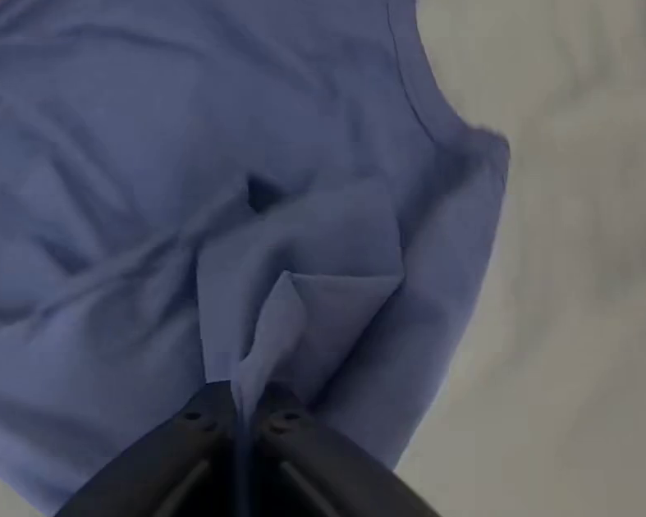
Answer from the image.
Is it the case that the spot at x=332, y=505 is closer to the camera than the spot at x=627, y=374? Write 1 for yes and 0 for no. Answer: 1
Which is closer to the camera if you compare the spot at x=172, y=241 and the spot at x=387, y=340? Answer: The spot at x=387, y=340.
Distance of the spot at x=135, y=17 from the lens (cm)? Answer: 26.4 cm, roughly.
